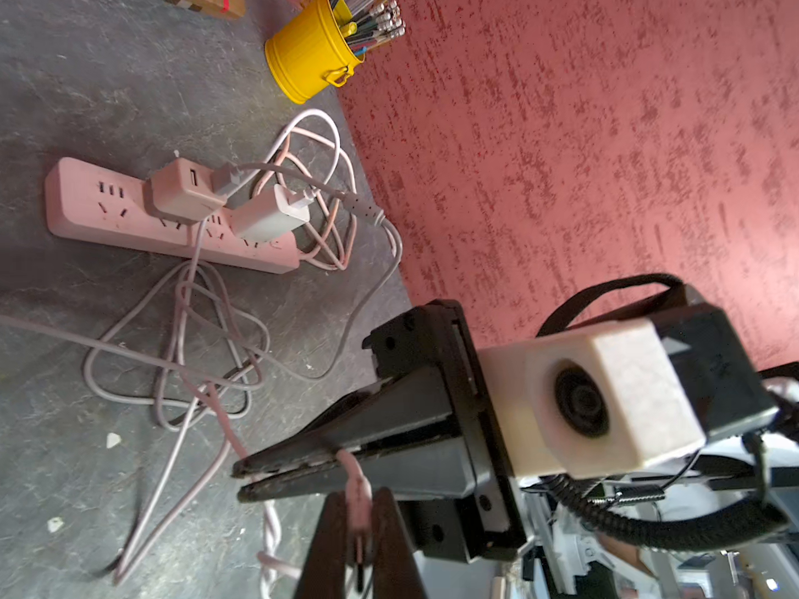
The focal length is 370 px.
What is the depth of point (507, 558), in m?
0.149
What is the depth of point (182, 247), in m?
0.302
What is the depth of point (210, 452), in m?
0.299
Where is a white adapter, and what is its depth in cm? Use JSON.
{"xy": [275, 211], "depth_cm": 32.3}
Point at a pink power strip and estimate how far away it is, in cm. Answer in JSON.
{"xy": [95, 211], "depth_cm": 24.4}
